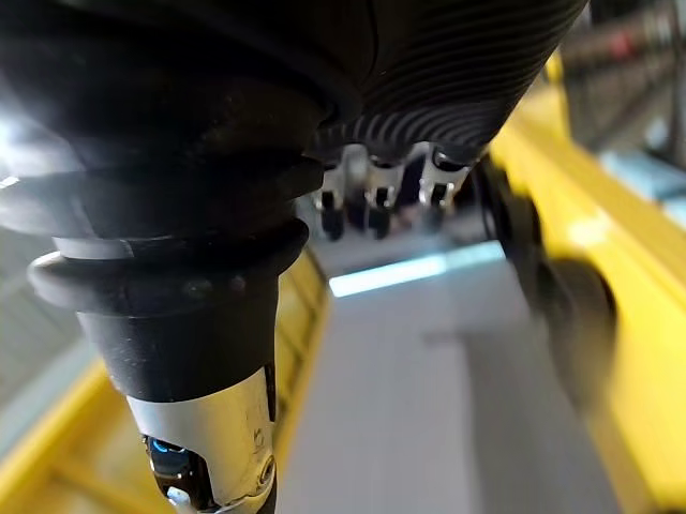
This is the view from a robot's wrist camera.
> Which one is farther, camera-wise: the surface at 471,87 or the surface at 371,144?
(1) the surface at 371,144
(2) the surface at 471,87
1
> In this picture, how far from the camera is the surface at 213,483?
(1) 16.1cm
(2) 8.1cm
2
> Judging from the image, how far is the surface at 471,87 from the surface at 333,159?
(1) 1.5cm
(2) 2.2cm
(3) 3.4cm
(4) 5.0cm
4
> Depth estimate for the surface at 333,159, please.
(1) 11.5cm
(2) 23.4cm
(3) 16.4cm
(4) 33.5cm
1
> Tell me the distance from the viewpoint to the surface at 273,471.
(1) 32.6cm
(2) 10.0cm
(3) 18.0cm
2
